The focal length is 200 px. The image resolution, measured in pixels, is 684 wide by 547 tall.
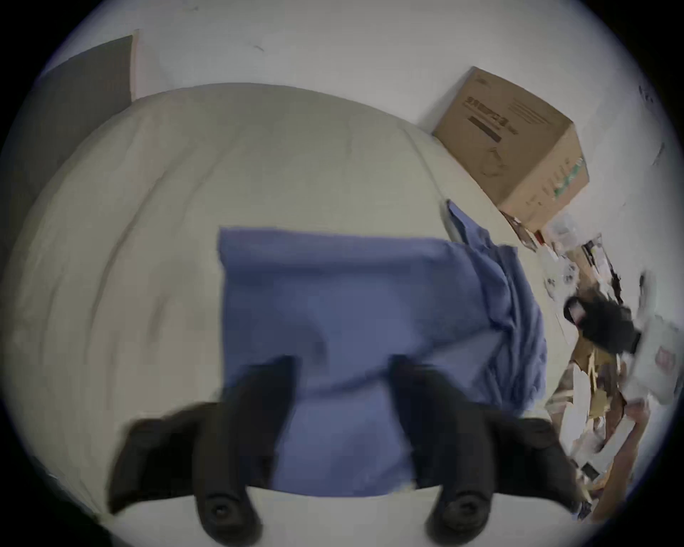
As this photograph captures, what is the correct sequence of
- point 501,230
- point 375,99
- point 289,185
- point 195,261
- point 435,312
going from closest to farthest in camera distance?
point 195,261 → point 435,312 → point 289,185 → point 501,230 → point 375,99

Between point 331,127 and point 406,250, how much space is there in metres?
0.377

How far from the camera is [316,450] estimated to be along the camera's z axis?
111mm

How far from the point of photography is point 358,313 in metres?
0.186

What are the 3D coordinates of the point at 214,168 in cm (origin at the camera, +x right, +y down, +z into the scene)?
(-17.8, -14.7, 22.1)

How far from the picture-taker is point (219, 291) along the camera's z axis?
6.11 inches

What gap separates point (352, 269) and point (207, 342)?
0.150 meters

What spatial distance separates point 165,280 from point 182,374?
8.6 cm

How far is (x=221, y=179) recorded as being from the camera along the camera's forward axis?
0.708 feet

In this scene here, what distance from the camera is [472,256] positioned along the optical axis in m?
0.267

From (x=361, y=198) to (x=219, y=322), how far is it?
0.241 m

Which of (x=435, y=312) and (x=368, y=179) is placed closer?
(x=435, y=312)

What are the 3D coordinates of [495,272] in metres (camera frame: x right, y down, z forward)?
(0.224, -0.003, 0.242)

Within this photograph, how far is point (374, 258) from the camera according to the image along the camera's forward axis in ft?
0.703

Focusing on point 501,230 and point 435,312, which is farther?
point 501,230

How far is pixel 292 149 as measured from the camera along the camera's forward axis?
0.977ft

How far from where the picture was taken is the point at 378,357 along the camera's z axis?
171 millimetres

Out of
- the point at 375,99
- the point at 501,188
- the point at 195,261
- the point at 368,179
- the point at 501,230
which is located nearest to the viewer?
the point at 195,261

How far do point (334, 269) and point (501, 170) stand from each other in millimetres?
820

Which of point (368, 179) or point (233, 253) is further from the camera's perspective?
point (368, 179)

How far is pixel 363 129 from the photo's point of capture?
0.462 metres

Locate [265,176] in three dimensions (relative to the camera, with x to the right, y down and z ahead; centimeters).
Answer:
(-10.5, -13.4, 24.3)

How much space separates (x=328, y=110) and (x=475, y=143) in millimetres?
651
